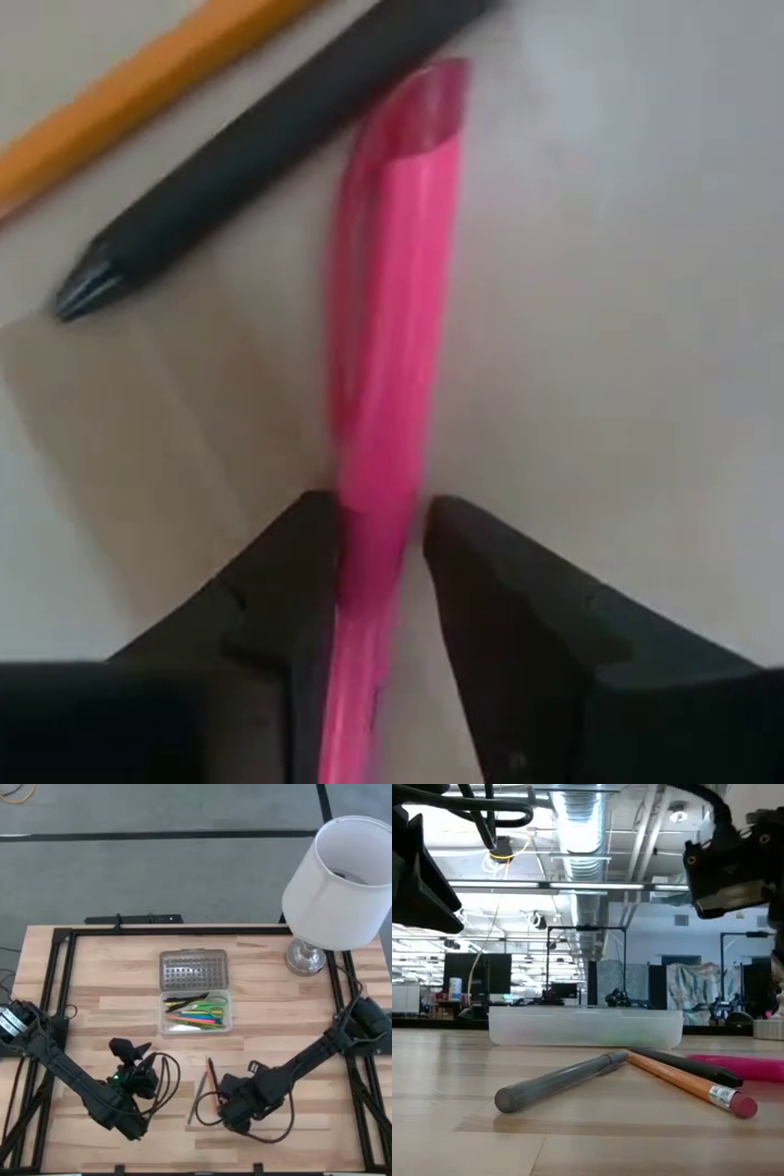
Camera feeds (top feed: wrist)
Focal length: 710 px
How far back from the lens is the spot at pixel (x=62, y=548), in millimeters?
The spot at pixel (x=62, y=548) sits about 94 millimeters away.
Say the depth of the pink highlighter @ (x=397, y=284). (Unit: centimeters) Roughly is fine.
It's about 9 centimeters away.
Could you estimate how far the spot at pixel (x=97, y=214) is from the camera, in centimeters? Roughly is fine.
9 centimeters, roughly.
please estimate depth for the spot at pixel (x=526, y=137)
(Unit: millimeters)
97 millimeters, roughly.
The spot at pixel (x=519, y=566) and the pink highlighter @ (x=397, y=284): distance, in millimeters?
approx 38 millimeters
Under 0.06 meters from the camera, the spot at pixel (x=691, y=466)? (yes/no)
No.
